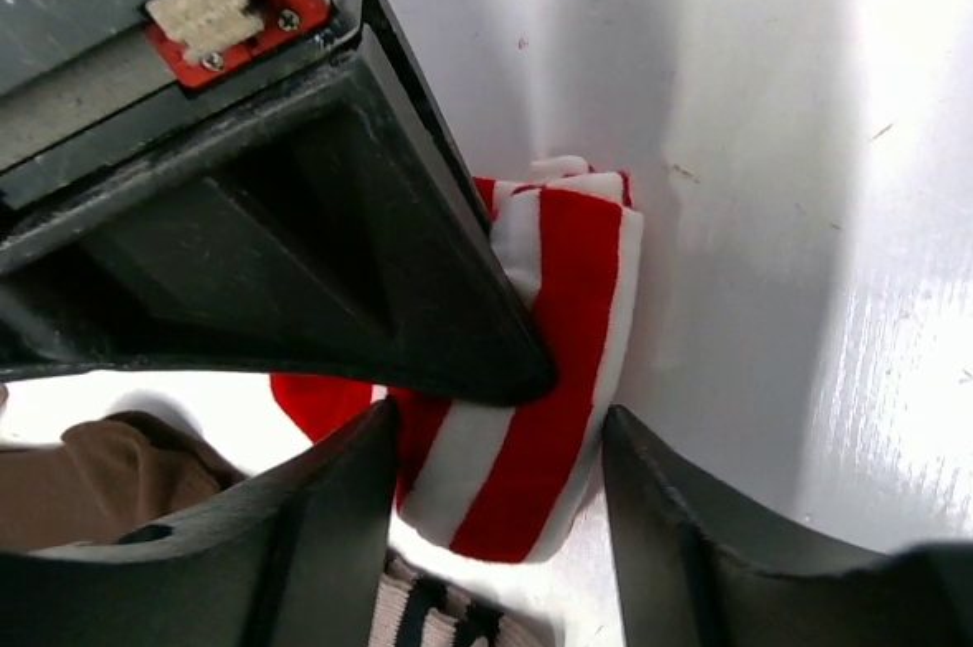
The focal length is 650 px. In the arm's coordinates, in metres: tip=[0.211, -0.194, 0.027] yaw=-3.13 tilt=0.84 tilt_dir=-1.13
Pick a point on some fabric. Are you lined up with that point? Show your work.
Fabric: at (493, 479)
Going straight down, the gripper lands at: (500, 416)
Offset right in the picture ≈ 0.006 m
Offset up in the picture ≈ -0.010 m
Picture right, in the arm's axes = (cos(yaw), sin(yaw)) = (cos(-3.13), sin(-3.13)) = (-1.000, -0.012)
Picture up, in the arm's axes = (-sin(yaw), cos(yaw)) = (0.012, -1.000)
Move = offset right · picture right + offset up · picture up = 0.006 · (-1.000, -0.012) + (-0.010) · (0.012, -1.000) = (-0.006, 0.010) m
Goal = tip + move = (0.211, -0.194) + (-0.006, 0.010) = (0.205, -0.184) m
Length of the move = √((-0.006)² + 0.010²) = 0.012 m
Lined up (within 0.02 m)? 0.012 < 0.02, so yes
